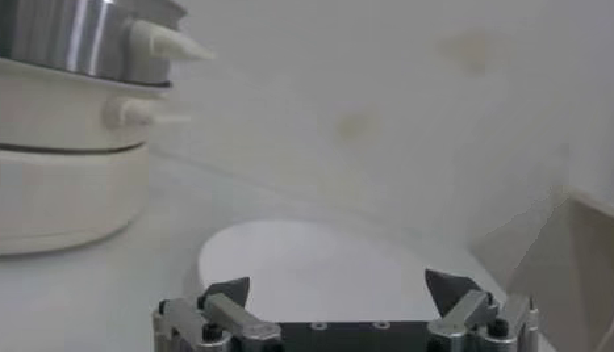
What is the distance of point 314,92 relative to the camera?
2.409 ft

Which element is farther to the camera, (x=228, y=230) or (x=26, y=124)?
(x=228, y=230)

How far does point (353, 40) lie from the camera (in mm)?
719

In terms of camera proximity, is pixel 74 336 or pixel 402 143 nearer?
pixel 74 336

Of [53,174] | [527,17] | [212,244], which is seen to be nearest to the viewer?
[53,174]

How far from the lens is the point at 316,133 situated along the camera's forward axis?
745mm

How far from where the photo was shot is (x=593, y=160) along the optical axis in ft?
2.44

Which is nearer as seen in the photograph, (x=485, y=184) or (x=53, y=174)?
(x=53, y=174)

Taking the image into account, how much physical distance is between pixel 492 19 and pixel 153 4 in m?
0.57

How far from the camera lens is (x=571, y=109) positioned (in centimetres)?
72.9

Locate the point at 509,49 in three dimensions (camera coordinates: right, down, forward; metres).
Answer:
(0.339, -0.212, 0.715)

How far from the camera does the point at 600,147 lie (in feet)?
2.42

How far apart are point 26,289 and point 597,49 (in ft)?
2.79

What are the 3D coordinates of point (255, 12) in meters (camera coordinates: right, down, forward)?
(-0.083, -0.268, 0.716)

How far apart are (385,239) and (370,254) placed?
0.461 ft

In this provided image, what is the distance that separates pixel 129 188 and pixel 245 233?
4.85 inches

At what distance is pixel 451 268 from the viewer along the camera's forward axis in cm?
63.5

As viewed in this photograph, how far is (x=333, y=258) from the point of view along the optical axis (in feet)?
1.65

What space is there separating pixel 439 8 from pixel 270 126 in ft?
1.12

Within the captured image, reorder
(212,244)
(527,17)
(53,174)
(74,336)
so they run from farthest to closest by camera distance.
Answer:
(527,17)
(212,244)
(53,174)
(74,336)

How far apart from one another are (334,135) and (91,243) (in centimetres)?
44.6

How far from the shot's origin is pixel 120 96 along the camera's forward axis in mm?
344

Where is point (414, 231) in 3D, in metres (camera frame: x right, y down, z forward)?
(0.190, 0.098, 0.756)
